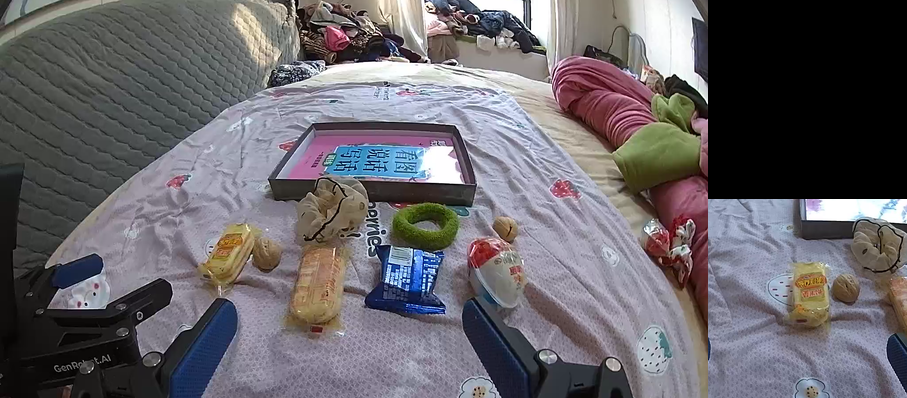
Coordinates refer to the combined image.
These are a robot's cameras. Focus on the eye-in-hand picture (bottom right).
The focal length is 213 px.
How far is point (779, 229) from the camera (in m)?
0.371
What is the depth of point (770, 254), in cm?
31.5
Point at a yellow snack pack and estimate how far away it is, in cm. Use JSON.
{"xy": [809, 293], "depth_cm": 23.2}
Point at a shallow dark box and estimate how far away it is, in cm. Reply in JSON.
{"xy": [832, 229], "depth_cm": 34.8}
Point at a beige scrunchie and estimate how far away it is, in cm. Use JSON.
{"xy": [881, 245], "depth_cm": 29.4}
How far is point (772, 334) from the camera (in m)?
0.217
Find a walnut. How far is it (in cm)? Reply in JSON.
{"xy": [845, 287], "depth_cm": 24.5}
